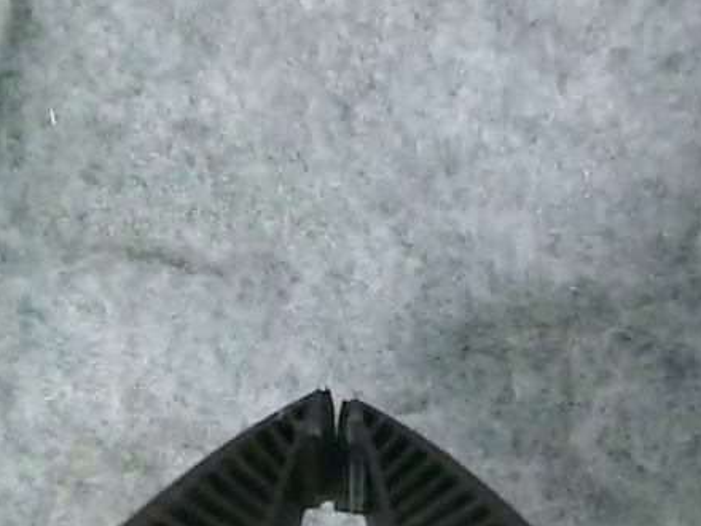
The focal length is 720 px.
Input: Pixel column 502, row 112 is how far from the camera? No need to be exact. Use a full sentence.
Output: In camera coordinates, pixel column 502, row 112 has a depth of 16cm.
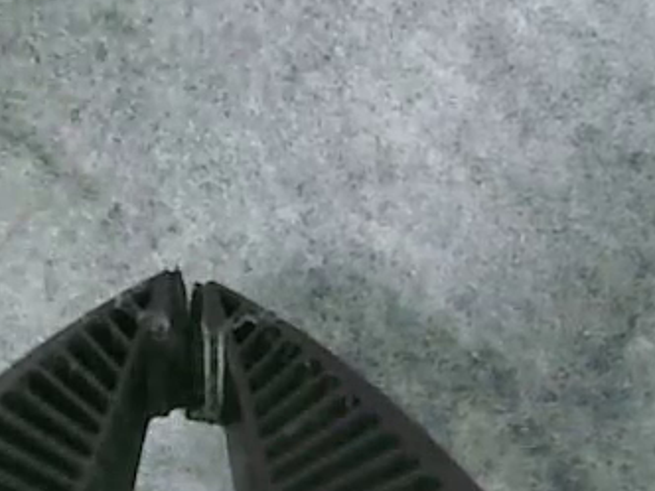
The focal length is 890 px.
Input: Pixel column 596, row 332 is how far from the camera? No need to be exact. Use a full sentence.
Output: In camera coordinates, pixel column 596, row 332 has a depth of 17cm.
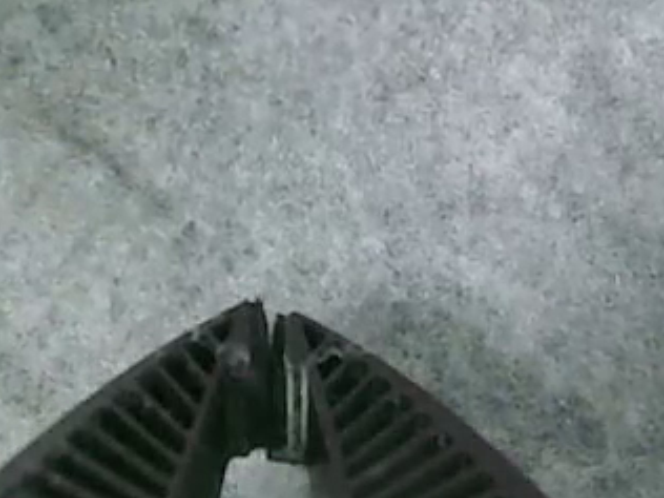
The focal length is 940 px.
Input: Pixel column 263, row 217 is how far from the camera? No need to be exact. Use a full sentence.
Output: In camera coordinates, pixel column 263, row 217 has a depth of 16cm.
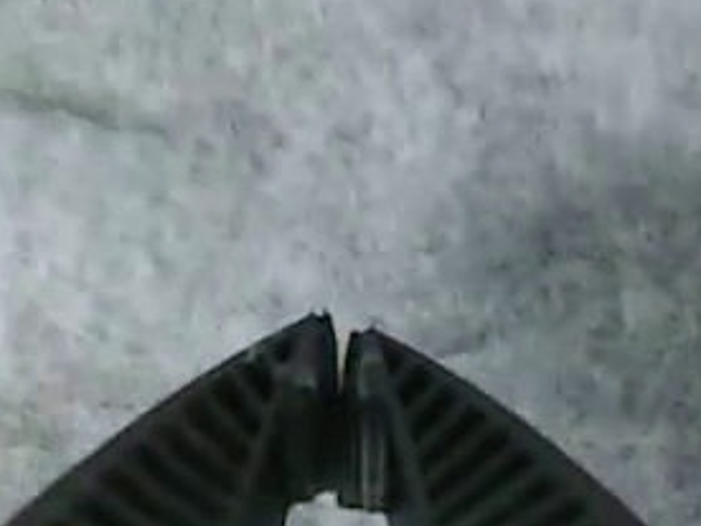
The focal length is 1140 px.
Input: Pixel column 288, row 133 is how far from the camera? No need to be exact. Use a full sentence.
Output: In camera coordinates, pixel column 288, row 133 has a depth of 16cm.
